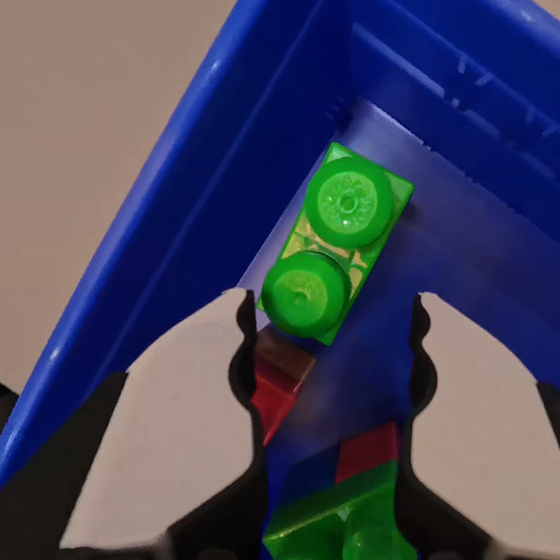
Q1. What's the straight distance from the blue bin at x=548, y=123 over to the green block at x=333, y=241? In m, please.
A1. Somewhere around 0.067 m.

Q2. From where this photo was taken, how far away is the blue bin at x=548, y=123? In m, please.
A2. Around 0.117 m.

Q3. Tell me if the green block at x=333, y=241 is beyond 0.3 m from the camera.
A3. No

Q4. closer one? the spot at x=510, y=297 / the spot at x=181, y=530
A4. The spot at x=181, y=530 is nearer the lens.

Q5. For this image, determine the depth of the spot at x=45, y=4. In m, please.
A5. About 0.232 m.

